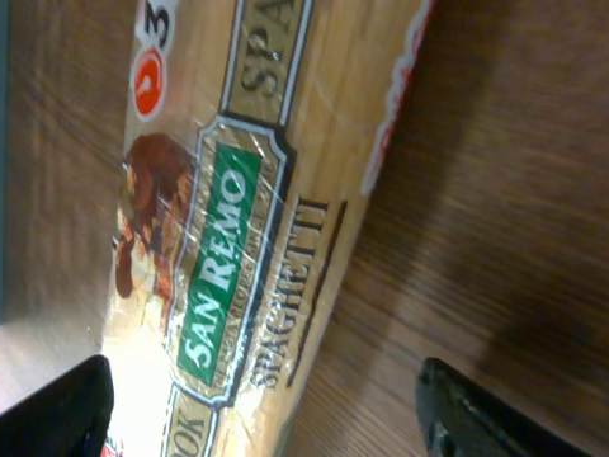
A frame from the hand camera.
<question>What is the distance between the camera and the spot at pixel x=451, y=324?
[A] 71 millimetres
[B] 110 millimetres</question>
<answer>B</answer>
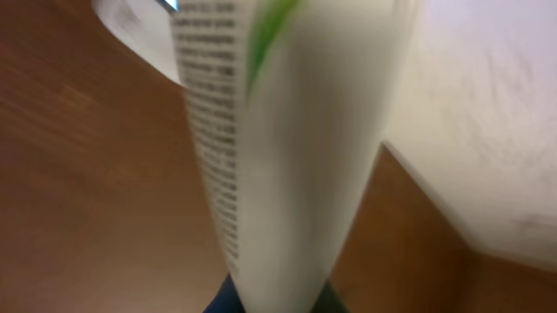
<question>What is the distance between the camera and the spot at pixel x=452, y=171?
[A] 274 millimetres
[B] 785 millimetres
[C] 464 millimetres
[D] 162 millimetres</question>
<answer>C</answer>
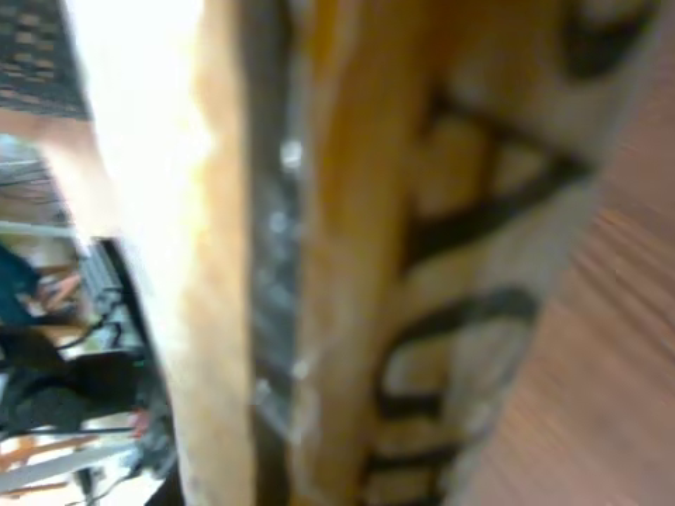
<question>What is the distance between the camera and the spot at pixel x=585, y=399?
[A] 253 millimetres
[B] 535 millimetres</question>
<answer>A</answer>
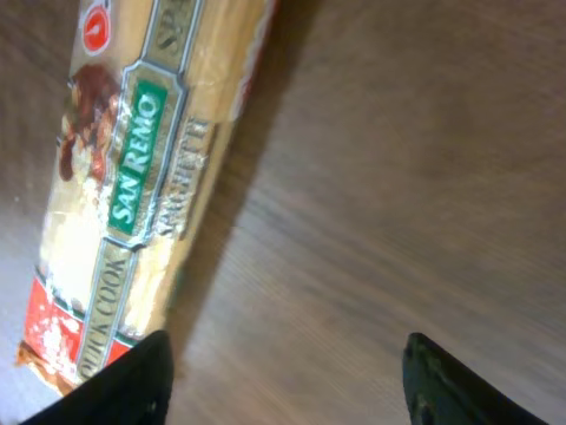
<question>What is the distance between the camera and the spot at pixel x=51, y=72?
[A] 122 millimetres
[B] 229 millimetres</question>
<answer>B</answer>
